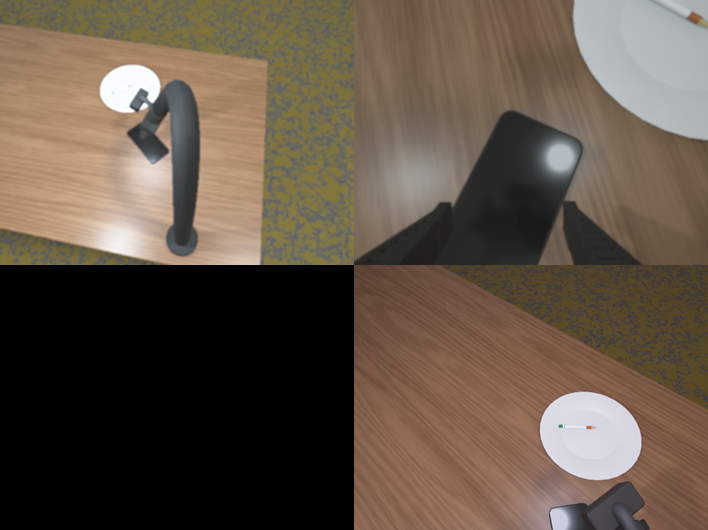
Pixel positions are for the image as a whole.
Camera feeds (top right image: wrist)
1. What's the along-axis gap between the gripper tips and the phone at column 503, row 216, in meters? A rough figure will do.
Close to 0.06m.
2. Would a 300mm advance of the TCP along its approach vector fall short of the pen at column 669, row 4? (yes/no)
No
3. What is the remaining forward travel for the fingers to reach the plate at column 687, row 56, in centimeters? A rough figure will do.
It's 11cm.
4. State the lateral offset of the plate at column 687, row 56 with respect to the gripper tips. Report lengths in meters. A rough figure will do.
0.16m to the right, roughly.
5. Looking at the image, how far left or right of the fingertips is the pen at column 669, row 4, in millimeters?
About 147mm to the right.
